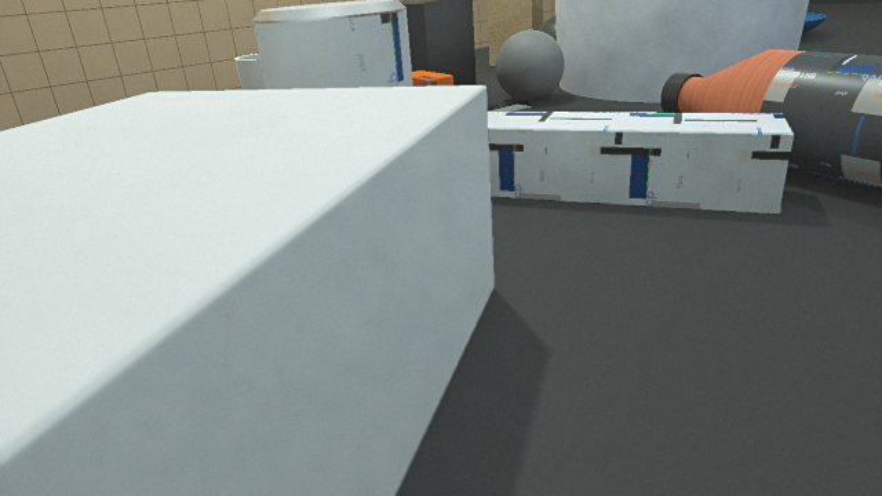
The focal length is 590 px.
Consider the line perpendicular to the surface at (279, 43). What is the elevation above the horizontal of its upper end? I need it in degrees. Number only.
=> 0
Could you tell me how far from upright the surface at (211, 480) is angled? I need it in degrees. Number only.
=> 0
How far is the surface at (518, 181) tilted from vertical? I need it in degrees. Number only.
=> 0
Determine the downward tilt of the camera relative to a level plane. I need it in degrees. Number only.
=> 24
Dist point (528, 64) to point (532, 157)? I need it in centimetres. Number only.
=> 25.5
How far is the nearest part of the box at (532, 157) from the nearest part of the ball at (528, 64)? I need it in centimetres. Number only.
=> 20.5
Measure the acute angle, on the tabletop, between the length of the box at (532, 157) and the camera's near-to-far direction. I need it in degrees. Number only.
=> 67
